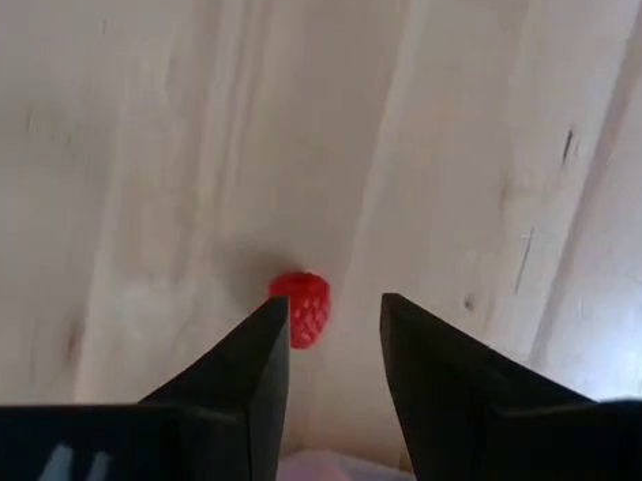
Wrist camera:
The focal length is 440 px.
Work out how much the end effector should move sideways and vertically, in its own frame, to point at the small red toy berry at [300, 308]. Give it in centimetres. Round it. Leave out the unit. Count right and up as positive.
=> -1, -2
